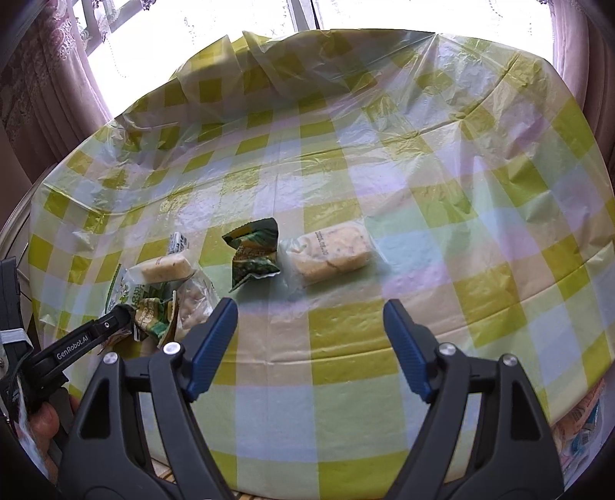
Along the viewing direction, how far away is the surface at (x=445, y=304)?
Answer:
The depth is 14.6 cm.
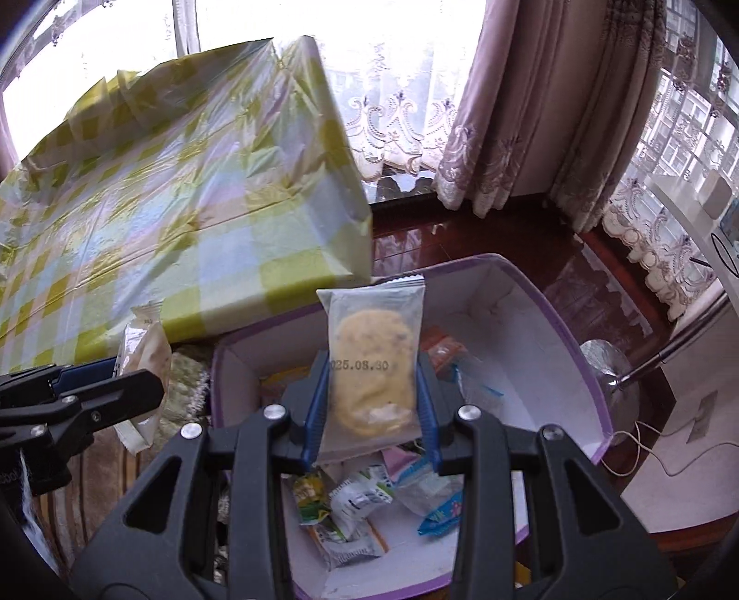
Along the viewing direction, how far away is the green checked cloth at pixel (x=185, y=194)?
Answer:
The depth is 28.8 cm.
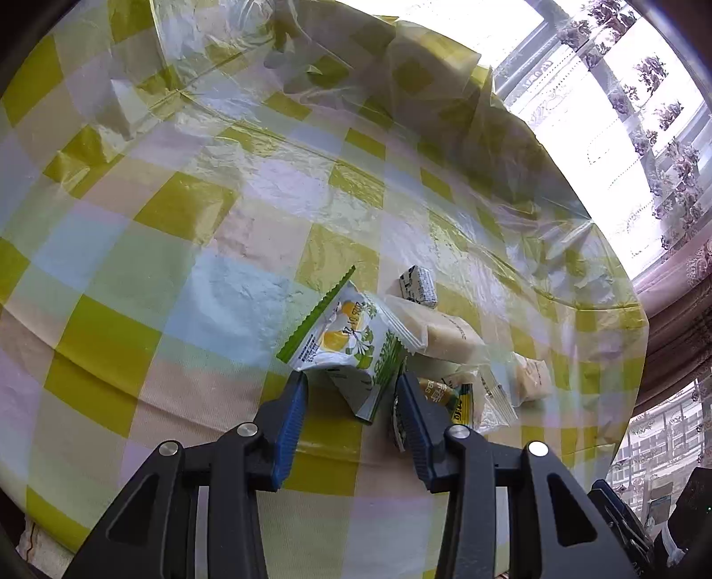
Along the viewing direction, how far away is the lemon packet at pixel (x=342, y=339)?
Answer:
The depth is 10.9 cm.
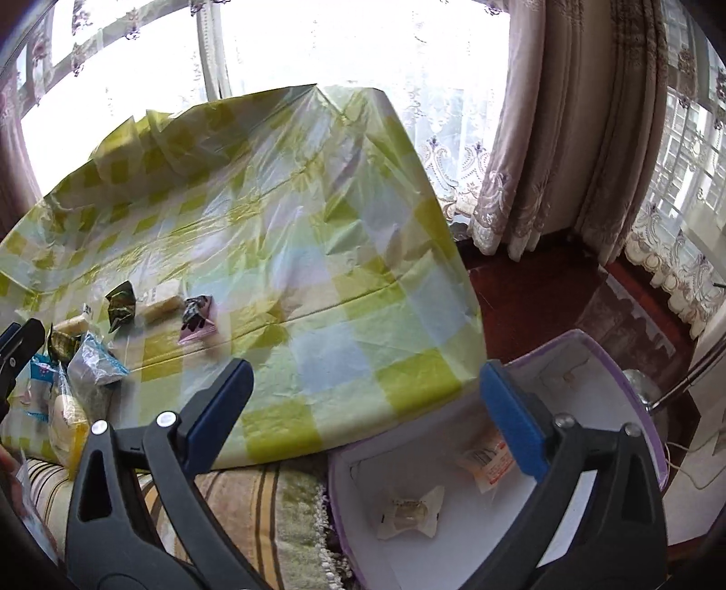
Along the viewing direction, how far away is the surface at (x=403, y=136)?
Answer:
The depth is 27.0 cm.
